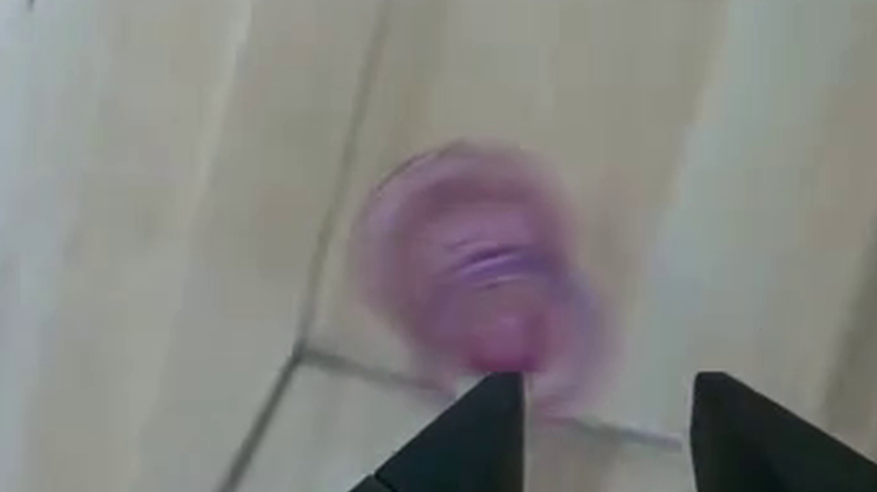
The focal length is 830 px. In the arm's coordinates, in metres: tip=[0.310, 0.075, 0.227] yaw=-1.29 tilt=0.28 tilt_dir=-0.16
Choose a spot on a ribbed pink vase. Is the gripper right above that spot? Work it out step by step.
Ribbed pink vase: pixel (467, 272)
Where the gripper would land: (509, 269)
Gap right in the image ≈ -0.015 m
Gap up in the image ≈ -0.001 m
Image right, in the arm's axes = (cos(yaw), sin(yaw)) = (cos(-1.29), sin(-1.29)) = (0.277, -0.961)
Image up, in the arm's axes = (-sin(yaw), cos(yaw)) = (0.961, 0.277)
Move = gap right × image right + gap up × image up = -0.015 × (0.277, -0.961) + (-0.001) × (0.961, 0.277) = (-0.005, 0.014) m
New position = tip + move = (0.310, 0.075) + (-0.005, 0.014) = (0.305, 0.089) m
Length of the move = √((-0.005)² + 0.014²) = 0.015 m
Lined up (within 0.02 m)? 0.015 < 0.02, so yes
